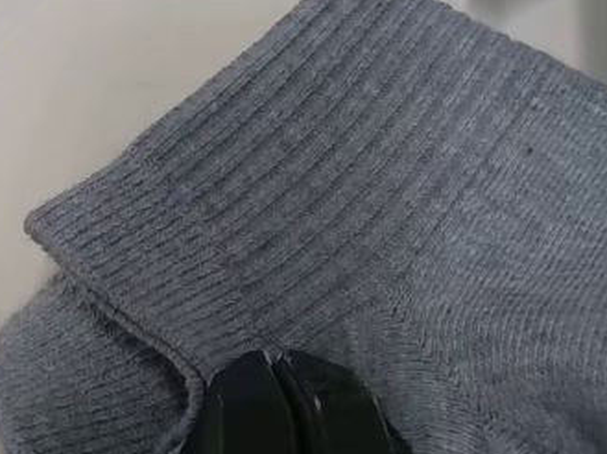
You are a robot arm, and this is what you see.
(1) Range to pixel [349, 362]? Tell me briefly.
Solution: The camera is separated from pixel [349, 362] by 9.5 centimetres.
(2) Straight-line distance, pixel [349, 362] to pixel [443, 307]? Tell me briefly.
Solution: A string stretched from pixel [349, 362] to pixel [443, 307] would measure 1.6 centimetres.
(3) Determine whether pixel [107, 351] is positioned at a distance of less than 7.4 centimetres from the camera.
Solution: no
